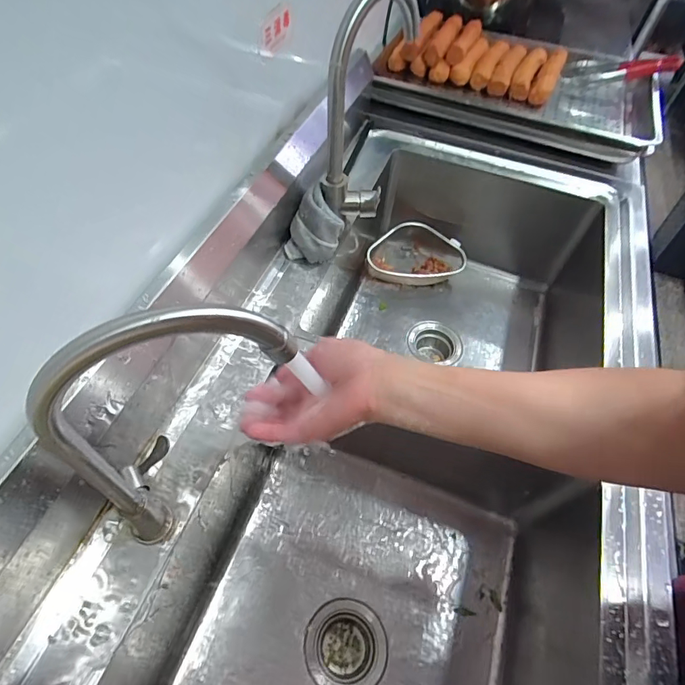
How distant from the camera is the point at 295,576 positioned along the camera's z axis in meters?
0.670

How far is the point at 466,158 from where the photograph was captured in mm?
899

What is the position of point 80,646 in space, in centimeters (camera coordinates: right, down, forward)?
(-23.5, 27.2, 40.4)

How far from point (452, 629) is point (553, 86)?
116.8 cm

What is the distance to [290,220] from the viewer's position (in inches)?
28.17

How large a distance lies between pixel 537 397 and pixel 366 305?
673 millimetres

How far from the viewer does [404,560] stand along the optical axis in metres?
0.693

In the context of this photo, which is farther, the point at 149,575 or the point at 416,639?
the point at 416,639

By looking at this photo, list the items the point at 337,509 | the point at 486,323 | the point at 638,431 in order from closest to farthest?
the point at 638,431 → the point at 337,509 → the point at 486,323

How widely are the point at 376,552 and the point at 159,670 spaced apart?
12.57 inches

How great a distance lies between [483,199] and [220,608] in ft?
3.524

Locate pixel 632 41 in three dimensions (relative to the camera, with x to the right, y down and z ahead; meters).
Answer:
(1.037, -1.081, 1.603)

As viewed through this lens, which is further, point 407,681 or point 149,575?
point 407,681

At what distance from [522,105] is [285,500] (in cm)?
97.1

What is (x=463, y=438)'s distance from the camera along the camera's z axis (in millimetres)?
336

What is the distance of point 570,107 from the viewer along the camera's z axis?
1057 millimetres

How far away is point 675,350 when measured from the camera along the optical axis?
1793 millimetres

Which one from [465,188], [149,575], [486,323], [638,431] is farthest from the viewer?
[465,188]

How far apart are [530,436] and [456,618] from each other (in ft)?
1.521

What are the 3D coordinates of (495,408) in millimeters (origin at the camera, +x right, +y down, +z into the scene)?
(110, 47, 328)

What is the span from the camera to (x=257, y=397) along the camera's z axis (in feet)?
1.401

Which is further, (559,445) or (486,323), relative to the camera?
(486,323)

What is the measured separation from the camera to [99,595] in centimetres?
42.8
